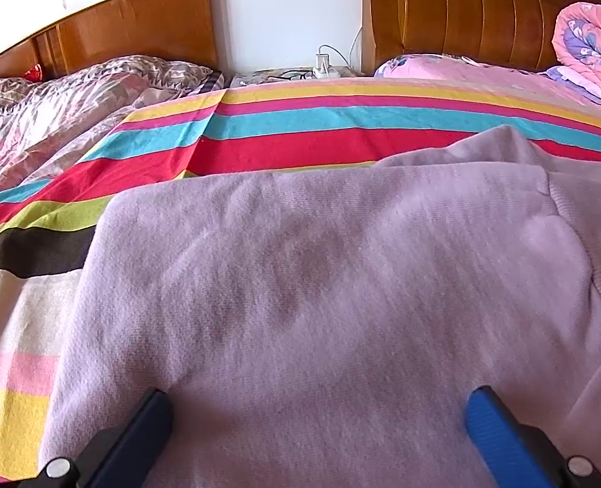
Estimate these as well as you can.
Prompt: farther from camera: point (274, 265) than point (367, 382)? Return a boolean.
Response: True

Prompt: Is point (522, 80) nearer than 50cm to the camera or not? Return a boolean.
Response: False

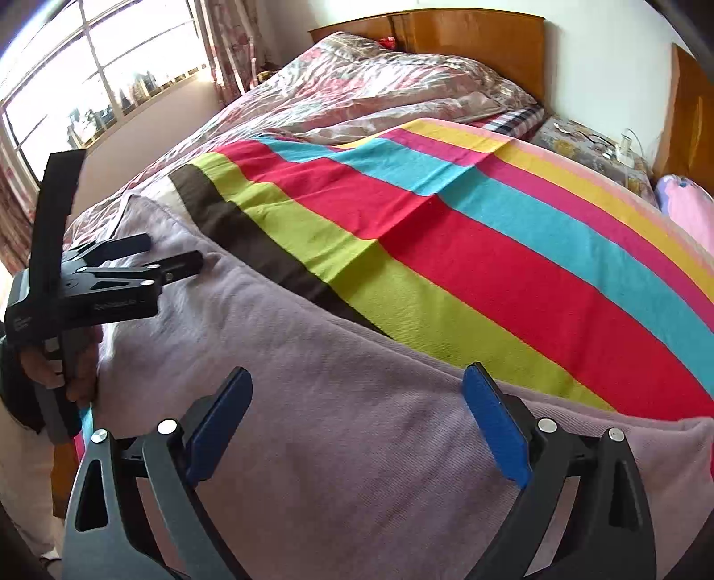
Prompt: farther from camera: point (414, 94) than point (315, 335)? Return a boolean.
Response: True

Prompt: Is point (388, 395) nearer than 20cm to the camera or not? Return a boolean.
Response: True

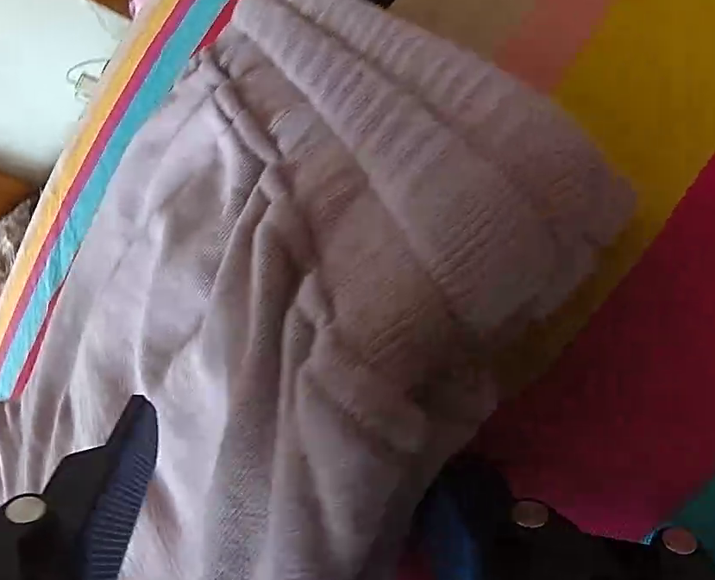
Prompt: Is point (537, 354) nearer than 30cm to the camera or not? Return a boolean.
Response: True

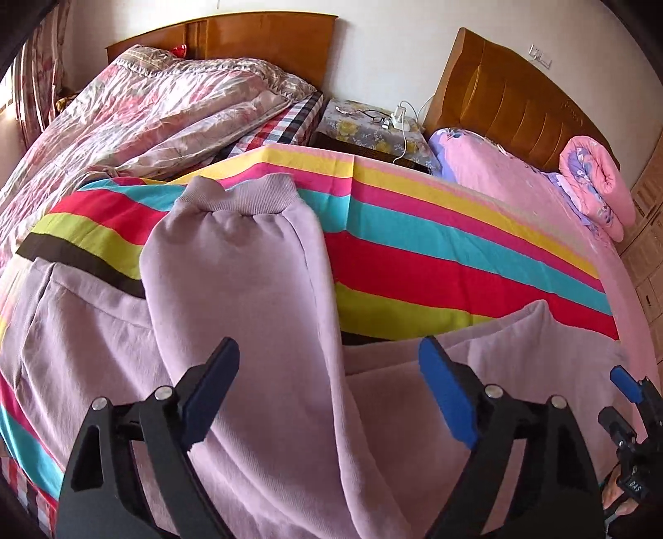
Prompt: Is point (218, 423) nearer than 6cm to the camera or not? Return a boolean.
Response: False

